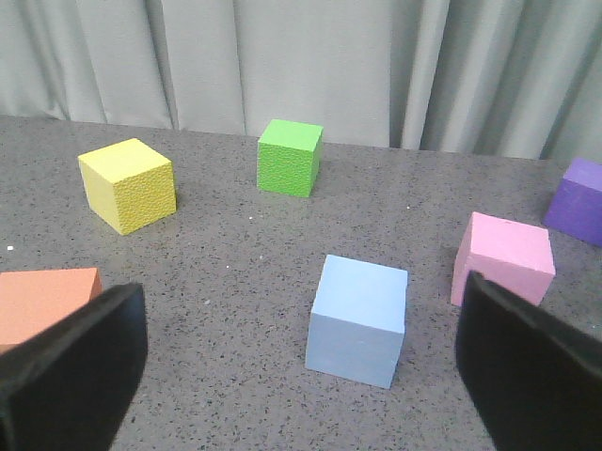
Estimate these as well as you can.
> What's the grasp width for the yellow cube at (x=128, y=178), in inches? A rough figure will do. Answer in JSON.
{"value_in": 3}
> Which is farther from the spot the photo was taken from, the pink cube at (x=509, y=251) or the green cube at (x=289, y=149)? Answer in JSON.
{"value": "green cube"}
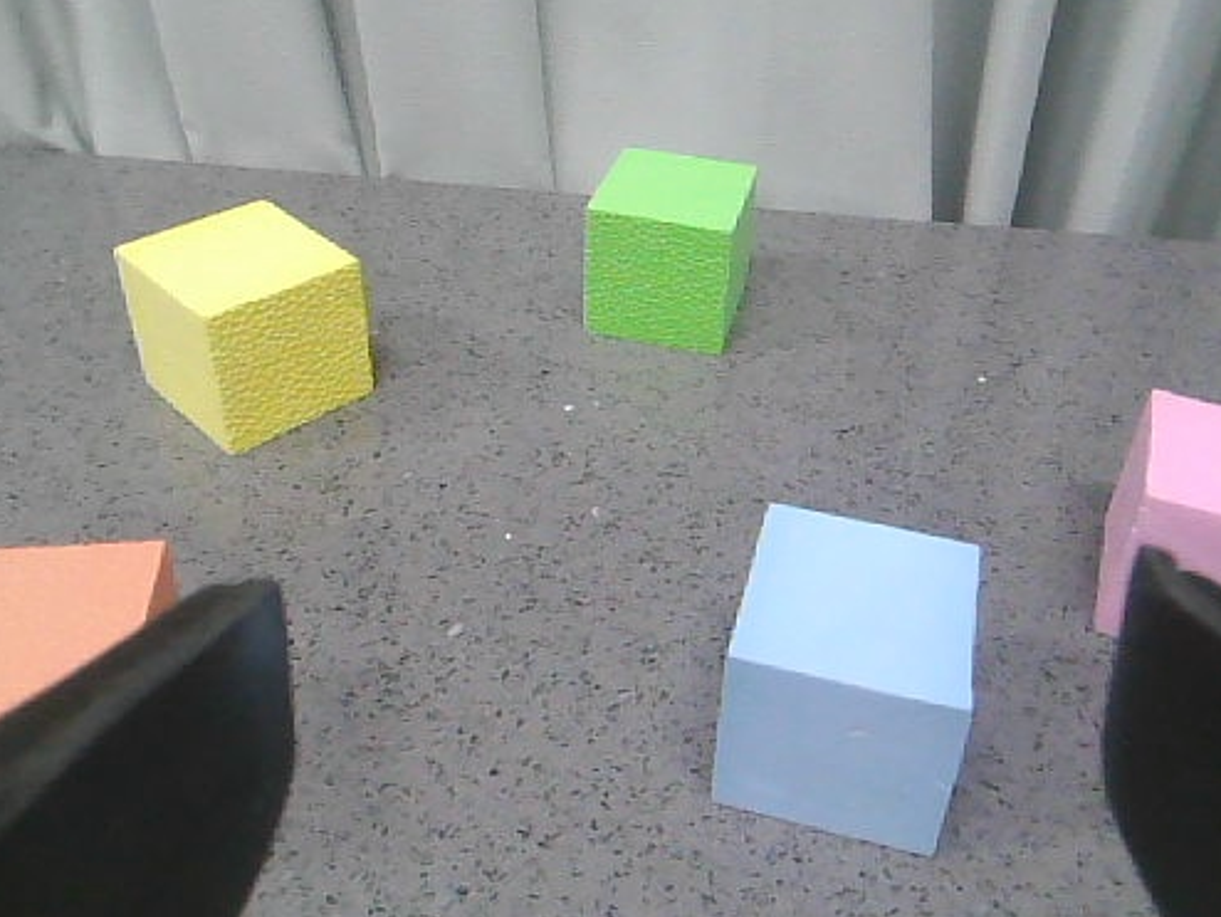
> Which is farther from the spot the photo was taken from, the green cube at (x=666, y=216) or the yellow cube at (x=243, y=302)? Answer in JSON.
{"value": "green cube"}
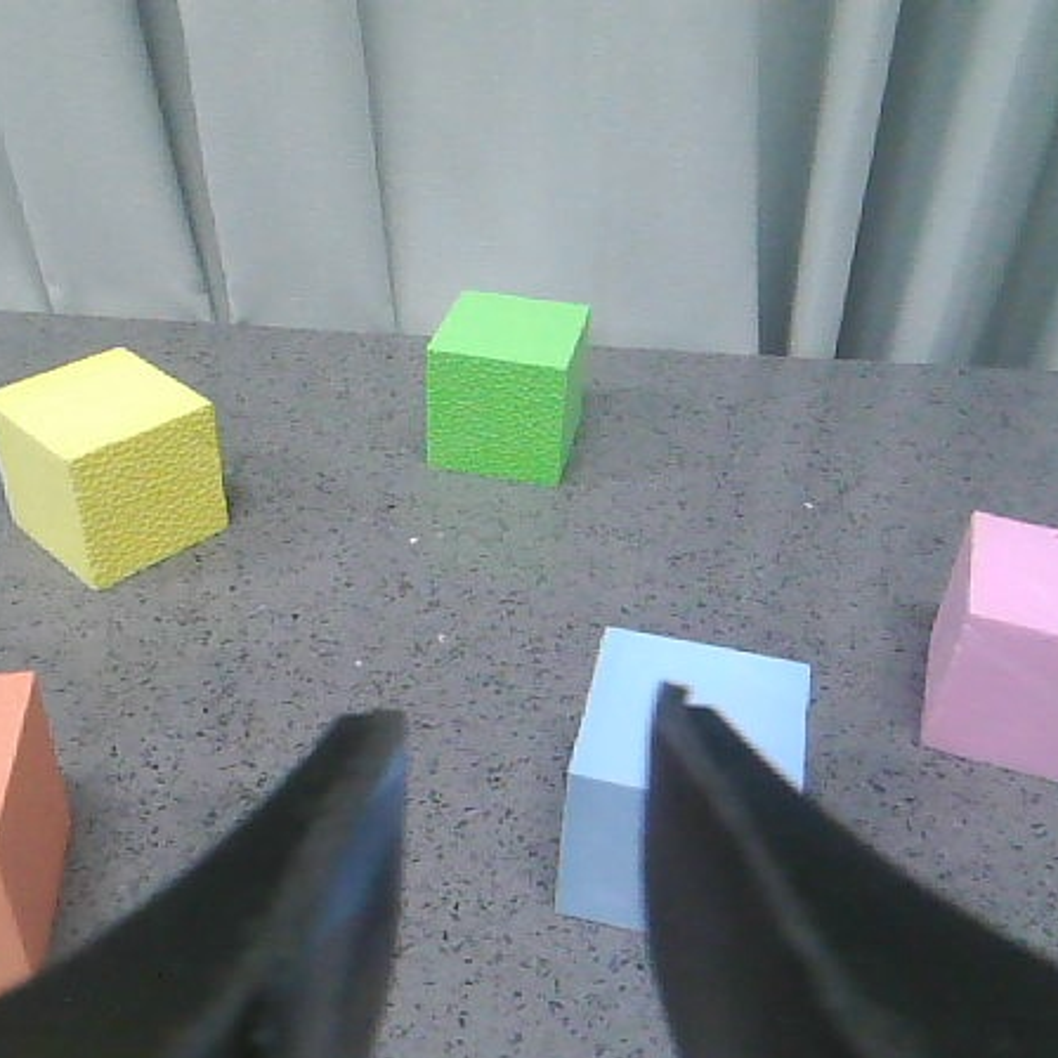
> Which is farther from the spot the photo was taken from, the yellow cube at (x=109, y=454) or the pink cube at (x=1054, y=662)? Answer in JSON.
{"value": "yellow cube"}
